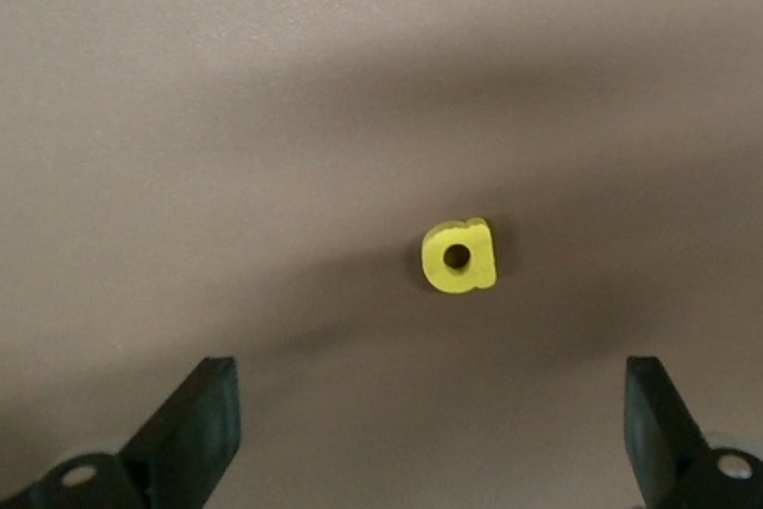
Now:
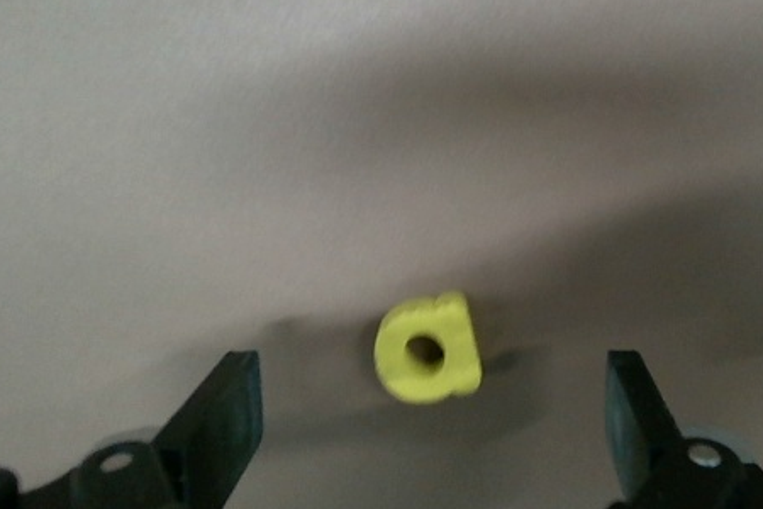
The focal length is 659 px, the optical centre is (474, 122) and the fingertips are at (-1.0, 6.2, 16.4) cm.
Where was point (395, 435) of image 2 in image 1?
[435, 316]
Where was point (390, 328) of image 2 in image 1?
[433, 240]
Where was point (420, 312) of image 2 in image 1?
[455, 229]
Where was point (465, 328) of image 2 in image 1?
[487, 241]
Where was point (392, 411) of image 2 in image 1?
[432, 299]
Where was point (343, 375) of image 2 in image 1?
[394, 276]
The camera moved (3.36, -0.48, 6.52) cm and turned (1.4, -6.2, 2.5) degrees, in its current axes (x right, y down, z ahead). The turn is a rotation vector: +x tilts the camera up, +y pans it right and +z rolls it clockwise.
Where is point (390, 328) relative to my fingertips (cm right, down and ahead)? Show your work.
In image 1: (433, 240)
Lens distortion: small
Without the rotation = (433, 240) rotated by (-1.4, 6.2, -2.5) degrees = (510, 257)
Shift in x = 510 − 390 = 120 px
Pixels from centre = 510 − 474 = 36 px
Depth = (focal length × move right − pixels from centre × move ahead) / shift = (659 × 3.36 − 36 × 6.52) / 120 = (2214.24 − 234.72) / 120 = 1979.52 / 120 = 16.5 cm
Right of the camera = (x − centre x) × depth / focal length = (390 − 474) × 16.5 / 659 = -2.1 cm
Down from the camera = (y − centre y) × depth / focal length = (328 − 122) × 16.5 / 659 = 5.2 cm
From the fingertips = (right, down, depth) − fingertips = (-2.1, 5.2, 16.5) − (-1.0, 6.2, 16.4) = (-1.1, -1.0, 0.1) cm
Between the fingers? maybe
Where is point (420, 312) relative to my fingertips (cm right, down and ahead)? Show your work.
In image 1: (455, 229)
Lens distortion: small
Without the rotation = (455, 229) rotated by (-1.4, 6.2, -2.5) degrees = (532, 245)
Shift in x = 532 − 420 = 112 px
Pixels from centre = 532 − 474 = 58 px
Depth = (focal length × move right − pixels from centre × move ahead) / shift = (659 × 3.36 − 58 × 6.52) / 112 = (2214.24 − 378.16) / 112 = 1836.08 / 112 = 16.4 cm
Right of the camera = (x − centre x) × depth / focal length = (420 − 474) × 16.4 / 659 = -1.3 cm
Down from the camera = (y − centre y) × depth / focal length = (312 − 122) × 16.4 / 659 = 4.7 cm
From the fingertips = (right, down, depth) − fingertips = (-1.3, 4.7, 16.4) − (-1.0, 6.2, 16.4) = (-0.3, -1.5, 0.0) cm
Between the fingers? maybe
